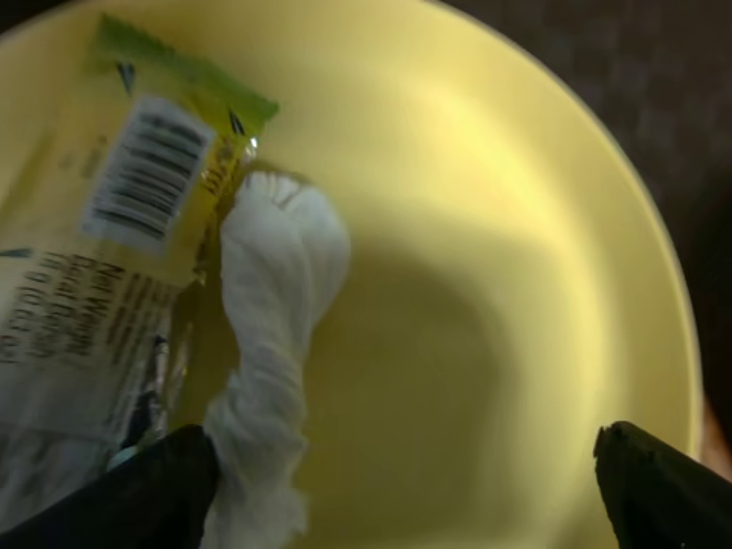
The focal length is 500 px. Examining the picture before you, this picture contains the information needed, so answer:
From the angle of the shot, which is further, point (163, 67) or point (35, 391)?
point (163, 67)

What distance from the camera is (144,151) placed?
104mm

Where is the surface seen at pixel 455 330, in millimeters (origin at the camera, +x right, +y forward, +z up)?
(23, 128, -15)

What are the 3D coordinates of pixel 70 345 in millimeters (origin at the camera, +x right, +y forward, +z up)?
(-53, 93, -13)

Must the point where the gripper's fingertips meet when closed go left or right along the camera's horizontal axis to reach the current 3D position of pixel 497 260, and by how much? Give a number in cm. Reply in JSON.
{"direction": "right", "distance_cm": 2.9}

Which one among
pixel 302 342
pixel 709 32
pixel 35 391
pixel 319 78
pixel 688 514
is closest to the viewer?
pixel 688 514

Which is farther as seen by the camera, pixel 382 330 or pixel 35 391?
pixel 382 330

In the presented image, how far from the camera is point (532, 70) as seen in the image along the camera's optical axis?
12.1 centimetres

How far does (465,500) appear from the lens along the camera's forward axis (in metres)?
0.12

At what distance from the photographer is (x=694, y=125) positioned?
0.15 meters

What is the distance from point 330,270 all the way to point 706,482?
0.272ft

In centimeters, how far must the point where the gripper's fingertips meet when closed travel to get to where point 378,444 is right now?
2.7

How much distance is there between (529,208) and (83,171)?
0.10m

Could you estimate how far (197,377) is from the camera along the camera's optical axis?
11.4 centimetres

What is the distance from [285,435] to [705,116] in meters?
0.16

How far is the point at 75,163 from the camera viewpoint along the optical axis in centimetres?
10.3

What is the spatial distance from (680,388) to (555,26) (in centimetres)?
11.4

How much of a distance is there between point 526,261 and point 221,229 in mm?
77

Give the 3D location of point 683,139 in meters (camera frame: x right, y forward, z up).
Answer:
(0.099, 0.146, 0.042)

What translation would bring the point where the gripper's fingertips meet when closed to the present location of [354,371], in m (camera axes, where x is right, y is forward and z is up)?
(-0.009, 0.029, 0.010)

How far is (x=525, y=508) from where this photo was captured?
11.9 centimetres

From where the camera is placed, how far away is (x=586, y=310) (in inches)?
4.95

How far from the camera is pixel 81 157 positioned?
0.10m

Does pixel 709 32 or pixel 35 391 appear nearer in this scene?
pixel 35 391

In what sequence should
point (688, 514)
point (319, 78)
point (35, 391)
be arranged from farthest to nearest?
point (319, 78) > point (35, 391) > point (688, 514)

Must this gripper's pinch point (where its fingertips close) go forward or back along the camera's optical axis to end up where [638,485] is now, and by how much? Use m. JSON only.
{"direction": "back", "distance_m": 0.022}

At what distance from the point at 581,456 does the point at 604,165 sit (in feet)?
0.24
